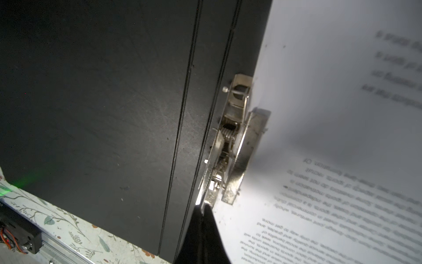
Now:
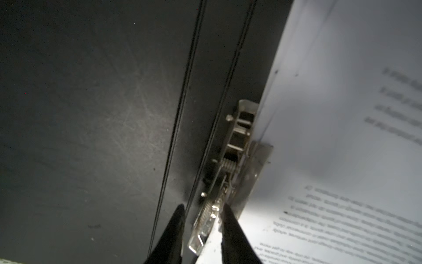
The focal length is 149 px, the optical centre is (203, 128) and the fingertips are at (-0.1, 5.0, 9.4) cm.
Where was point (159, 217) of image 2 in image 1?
[172, 184]
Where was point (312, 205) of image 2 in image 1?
[313, 181]
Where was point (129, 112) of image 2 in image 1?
[149, 89]
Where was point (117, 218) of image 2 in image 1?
[140, 182]
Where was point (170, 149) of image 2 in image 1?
[179, 120]
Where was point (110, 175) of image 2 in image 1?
[135, 143]
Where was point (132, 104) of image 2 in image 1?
[151, 82]
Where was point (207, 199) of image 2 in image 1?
[210, 167]
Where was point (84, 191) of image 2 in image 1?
[117, 156]
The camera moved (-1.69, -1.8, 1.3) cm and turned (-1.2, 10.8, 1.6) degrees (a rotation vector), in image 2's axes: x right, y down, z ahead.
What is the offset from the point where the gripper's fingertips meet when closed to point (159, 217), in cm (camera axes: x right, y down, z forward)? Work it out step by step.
Same point in image 1: (172, 184)
Lens distortion: small
Corrected for the turn = (172, 184) rotated by (1.2, -10.8, -1.6) degrees = (143, 185)
Disparity in y = 185 - 217 = -32 px
Pixels from centre = 185 - 128 = 57 px
Depth = (focal length * move down - pixels from centre * move ahead) / disparity = (149 * (-1.8) - 57 * 1.3) / (-32) = (-268.2 - 74.1) / (-32) = -342.3 / (-32) = 10.7 cm
Right of the camera ≈ -3.2 cm
Down from the camera ≈ 6.0 cm
From the fingertips = (right, down, depth) - fingertips = (-3.2, 6.0, 10.7) - (-0.1, 5.0, 9.4) = (-3.1, 1.0, 1.3) cm
Would closing now pinch that exact spot? maybe
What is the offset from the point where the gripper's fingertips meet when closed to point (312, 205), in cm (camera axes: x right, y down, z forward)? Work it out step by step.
Same point in image 1: (313, 181)
Lens distortion: small
Corrected for the turn = (313, 181) rotated by (1.2, -10.8, -1.6) degrees = (275, 170)
Disparity in x = 275 - 312 = -37 px
Pixels from centre = 275 - 203 = 72 px
Depth = (focal length * move right - pixels from centre * move ahead) / disparity = (149 * (-1.69) - 72 * 1.3) / (-37) = (-251.81 - 93.6) / (-37) = -345.41 / (-37) = 9.3 cm
Right of the camera ≈ 6.9 cm
Down from the camera ≈ 4.6 cm
From the fingertips = (right, down, depth) - fingertips = (6.9, 4.6, 9.3) - (-0.1, 5.0, 9.4) = (7.0, -0.4, -0.1) cm
Would closing now pinch that exact spot? no
